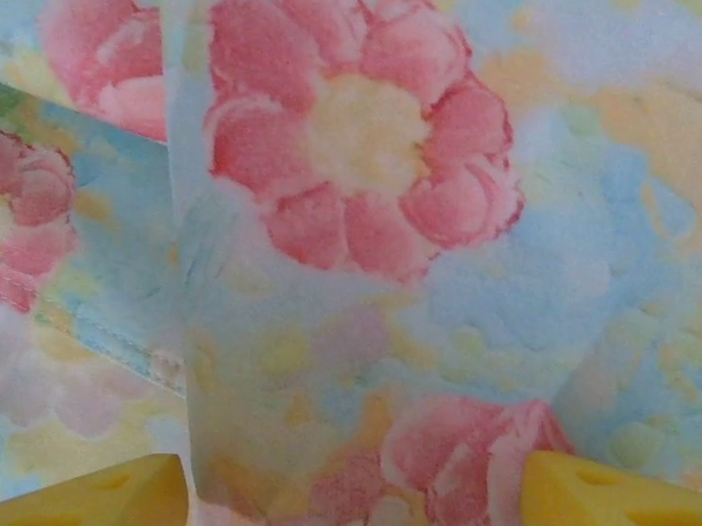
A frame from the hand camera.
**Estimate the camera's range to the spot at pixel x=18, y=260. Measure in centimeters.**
That's 11.7 centimeters.

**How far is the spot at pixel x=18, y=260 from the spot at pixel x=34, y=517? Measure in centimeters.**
It comes to 6.7 centimeters.

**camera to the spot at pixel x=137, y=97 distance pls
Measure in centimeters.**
About 9.5 centimeters.

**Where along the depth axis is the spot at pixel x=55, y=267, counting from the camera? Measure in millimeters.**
Estimated at 118 millimeters.

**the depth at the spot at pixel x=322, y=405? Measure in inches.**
About 3.3 inches.

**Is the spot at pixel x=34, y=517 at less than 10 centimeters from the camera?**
Yes

